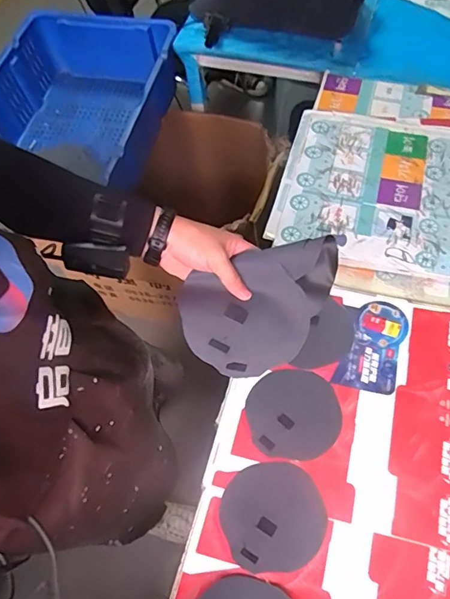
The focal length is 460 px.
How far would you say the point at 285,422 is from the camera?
28.01 inches

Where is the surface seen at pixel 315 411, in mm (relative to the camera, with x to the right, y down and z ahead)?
(145, 181, 716)

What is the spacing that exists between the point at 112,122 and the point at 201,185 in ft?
1.071

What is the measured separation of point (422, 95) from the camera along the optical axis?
1.126 metres

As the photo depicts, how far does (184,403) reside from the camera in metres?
1.513

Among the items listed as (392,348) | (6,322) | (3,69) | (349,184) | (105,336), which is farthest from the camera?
(3,69)

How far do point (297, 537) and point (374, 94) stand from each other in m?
1.044

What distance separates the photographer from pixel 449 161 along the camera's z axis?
39.43 inches

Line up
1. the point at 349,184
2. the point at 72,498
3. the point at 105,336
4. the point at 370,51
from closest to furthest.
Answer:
the point at 72,498
the point at 105,336
the point at 349,184
the point at 370,51

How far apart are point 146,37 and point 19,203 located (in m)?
1.149

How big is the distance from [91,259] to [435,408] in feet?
1.842

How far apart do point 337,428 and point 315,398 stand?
0.193ft

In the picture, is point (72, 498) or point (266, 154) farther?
point (266, 154)

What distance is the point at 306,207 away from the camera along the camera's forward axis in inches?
37.44

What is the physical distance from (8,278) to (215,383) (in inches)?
48.36

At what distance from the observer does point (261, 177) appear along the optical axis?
1.446m

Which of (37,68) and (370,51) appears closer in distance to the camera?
(370,51)

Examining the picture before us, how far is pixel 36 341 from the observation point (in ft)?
1.176

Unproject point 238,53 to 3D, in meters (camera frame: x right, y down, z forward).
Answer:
(0.039, -0.673, 1.307)

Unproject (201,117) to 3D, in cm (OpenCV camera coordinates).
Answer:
(-7.0, -55.4, 144.8)

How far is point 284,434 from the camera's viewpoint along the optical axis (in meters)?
0.701

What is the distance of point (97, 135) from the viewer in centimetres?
143.6

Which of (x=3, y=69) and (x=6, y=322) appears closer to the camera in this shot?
(x=6, y=322)
